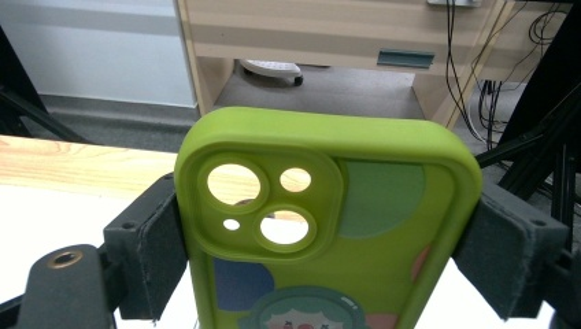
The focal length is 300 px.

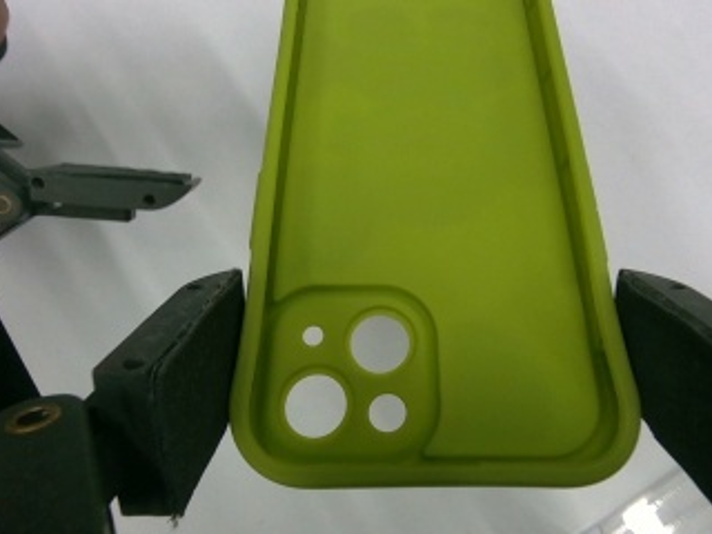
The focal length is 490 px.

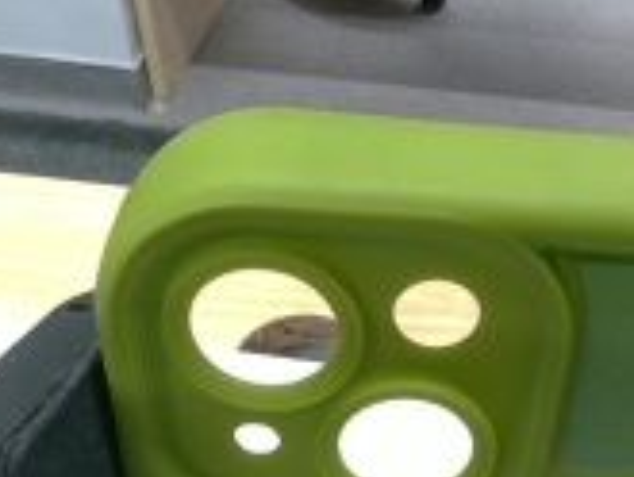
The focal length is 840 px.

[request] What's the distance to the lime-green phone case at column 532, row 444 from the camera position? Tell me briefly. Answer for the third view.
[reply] Roughly 75 mm.
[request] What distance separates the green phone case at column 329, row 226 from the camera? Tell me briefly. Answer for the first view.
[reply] 78 mm.
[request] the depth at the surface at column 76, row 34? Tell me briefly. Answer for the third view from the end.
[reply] Around 1268 mm.
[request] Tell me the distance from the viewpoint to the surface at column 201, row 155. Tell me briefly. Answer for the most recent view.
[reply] About 73 mm from the camera.
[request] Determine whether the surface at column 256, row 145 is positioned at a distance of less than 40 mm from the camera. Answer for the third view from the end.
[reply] no
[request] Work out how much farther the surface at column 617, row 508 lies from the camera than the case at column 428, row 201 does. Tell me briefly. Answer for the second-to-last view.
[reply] 95 mm more distance.
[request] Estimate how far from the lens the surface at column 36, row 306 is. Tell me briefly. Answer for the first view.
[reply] 48 mm or so.
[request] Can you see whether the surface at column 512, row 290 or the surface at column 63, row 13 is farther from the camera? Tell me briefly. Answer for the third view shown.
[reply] The surface at column 63, row 13 lies farther out.
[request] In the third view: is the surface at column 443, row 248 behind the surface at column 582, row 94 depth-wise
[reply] no
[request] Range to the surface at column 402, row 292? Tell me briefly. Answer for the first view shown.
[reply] 91 mm.
